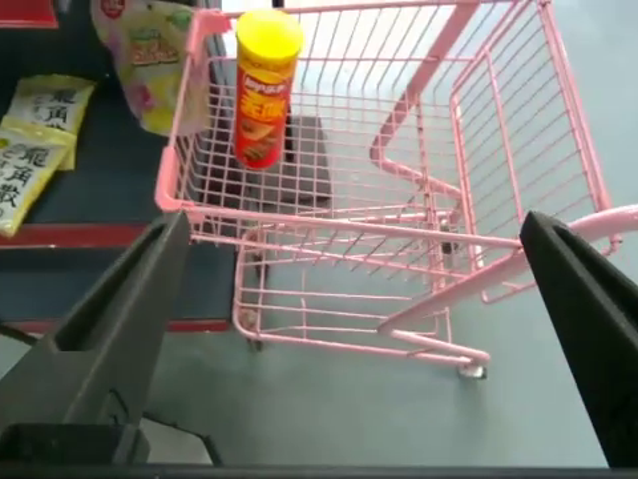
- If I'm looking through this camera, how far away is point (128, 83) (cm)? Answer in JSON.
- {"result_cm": 68.5}
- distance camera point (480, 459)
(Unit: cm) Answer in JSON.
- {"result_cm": 103.5}
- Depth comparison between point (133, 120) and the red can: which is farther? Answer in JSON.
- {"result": "point (133, 120)"}
